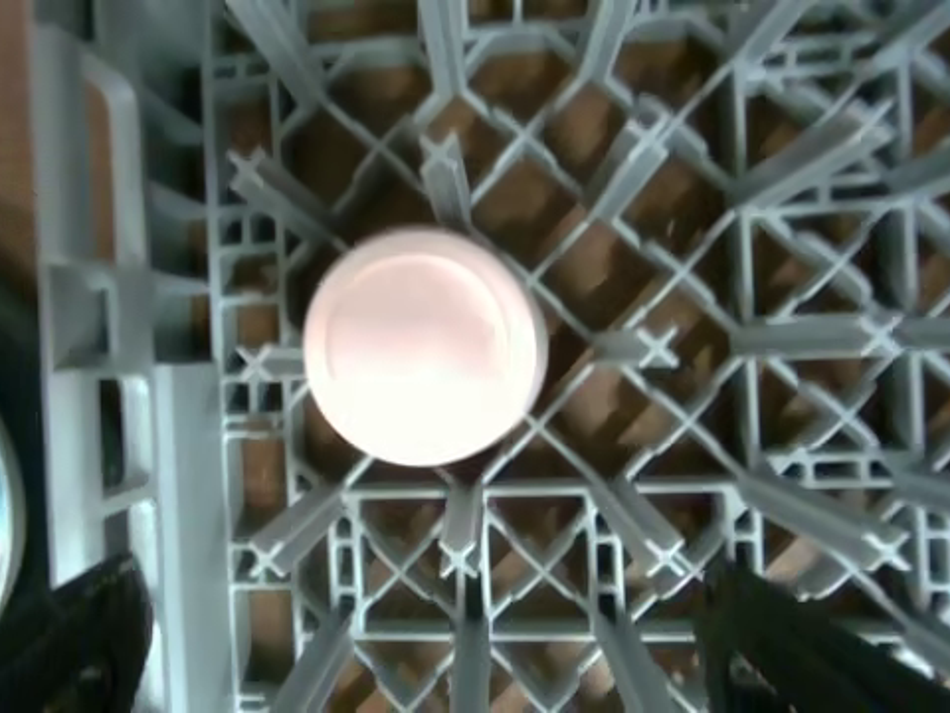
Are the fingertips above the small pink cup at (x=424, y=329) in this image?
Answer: nope
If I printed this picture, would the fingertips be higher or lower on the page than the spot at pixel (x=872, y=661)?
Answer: higher
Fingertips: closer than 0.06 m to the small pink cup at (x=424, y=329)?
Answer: nope
